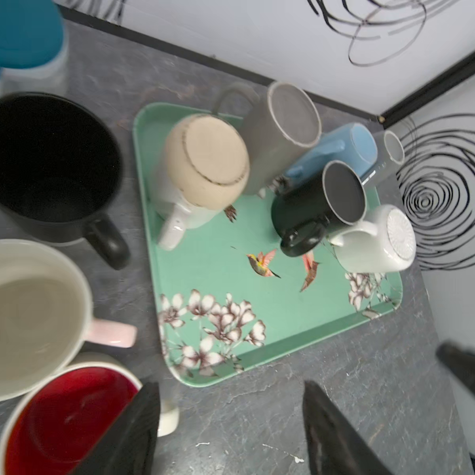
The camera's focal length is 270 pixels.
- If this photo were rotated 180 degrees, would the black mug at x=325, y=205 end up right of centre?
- No.
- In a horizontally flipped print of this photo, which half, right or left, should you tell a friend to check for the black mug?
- Left.
